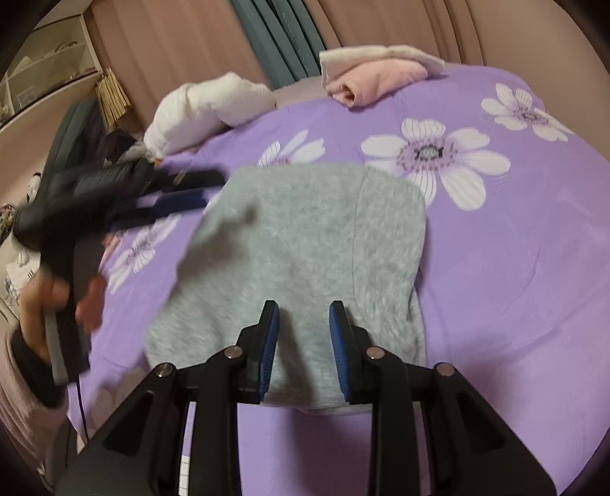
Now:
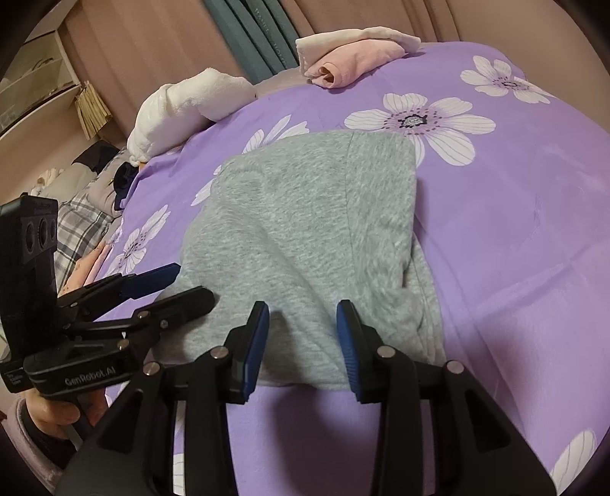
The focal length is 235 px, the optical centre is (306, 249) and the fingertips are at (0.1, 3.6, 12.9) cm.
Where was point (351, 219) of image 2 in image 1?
[356, 252]
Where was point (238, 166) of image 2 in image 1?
[251, 180]
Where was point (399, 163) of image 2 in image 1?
[413, 215]
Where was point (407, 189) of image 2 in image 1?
[417, 240]
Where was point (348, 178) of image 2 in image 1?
[359, 212]
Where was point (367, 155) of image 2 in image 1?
[380, 193]
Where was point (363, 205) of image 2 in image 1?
[371, 242]
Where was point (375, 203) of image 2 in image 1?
[382, 243]
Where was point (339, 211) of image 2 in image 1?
[346, 244]
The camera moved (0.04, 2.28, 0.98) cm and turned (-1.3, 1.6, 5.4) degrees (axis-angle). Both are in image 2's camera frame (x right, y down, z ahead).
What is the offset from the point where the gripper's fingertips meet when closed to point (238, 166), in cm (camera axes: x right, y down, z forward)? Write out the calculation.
Match in image 1: (251, 180)
Lens distortion: too large to triangulate
Depth ≈ 23.4 cm
Right of the camera ≈ -7.2 cm
Down from the camera ≈ -8.9 cm
Offset = (right, down, depth) − fingertips = (-7.2, -8.9, 23.4) − (0.1, 3.6, 12.9) = (-7.3, -12.5, 10.5) cm
Between the fingers? no
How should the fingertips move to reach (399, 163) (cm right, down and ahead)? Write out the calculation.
Match in image 1: (413, 215)
Lens distortion: too large to triangulate
Depth ≈ 14.6 cm
Right of the camera ≈ 6.5 cm
Down from the camera ≈ -5.9 cm
Offset = (right, down, depth) − fingertips = (6.5, -5.9, 14.6) − (0.1, 3.6, 12.9) = (6.4, -9.5, 1.7) cm
Between the fingers? no
